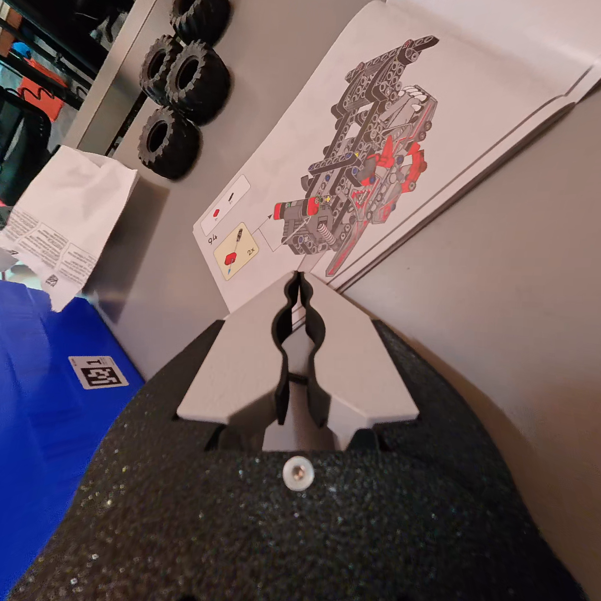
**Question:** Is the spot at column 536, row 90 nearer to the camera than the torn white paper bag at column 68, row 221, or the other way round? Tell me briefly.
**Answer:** The nearer one is the spot at column 536, row 90.

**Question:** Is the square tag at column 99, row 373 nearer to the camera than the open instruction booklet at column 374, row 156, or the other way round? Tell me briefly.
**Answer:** The nearer one is the open instruction booklet.

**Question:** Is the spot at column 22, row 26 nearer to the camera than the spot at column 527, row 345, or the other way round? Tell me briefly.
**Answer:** The nearer one is the spot at column 527, row 345.

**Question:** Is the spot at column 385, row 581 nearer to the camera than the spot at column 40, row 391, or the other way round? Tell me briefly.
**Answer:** The nearer one is the spot at column 385, row 581.

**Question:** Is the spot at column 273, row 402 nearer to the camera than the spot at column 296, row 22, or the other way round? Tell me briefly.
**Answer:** The nearer one is the spot at column 273, row 402.

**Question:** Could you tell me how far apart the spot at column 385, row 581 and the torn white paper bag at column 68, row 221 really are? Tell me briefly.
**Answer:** Roughly 330mm.

